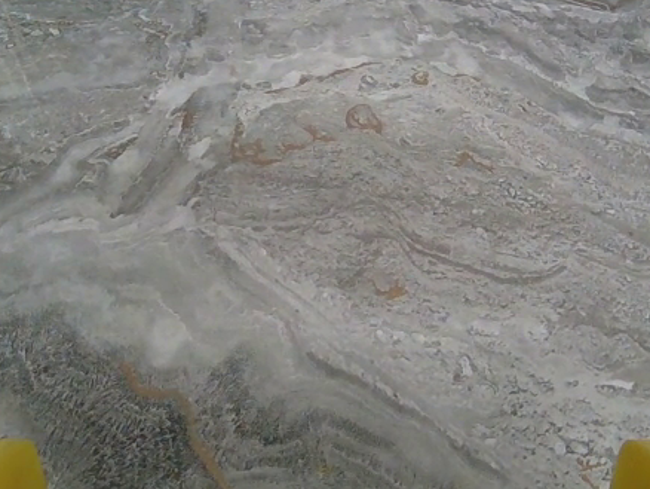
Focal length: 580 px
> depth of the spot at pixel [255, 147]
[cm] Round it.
I'd estimate 21 cm.
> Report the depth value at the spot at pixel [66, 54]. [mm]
It's roughly 238 mm from the lens.
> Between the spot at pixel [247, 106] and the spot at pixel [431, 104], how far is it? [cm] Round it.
7 cm or so.
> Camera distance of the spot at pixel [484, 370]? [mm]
I'd say 160 mm.
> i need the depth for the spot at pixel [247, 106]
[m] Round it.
0.22 m.
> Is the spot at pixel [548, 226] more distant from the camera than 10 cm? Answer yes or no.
yes
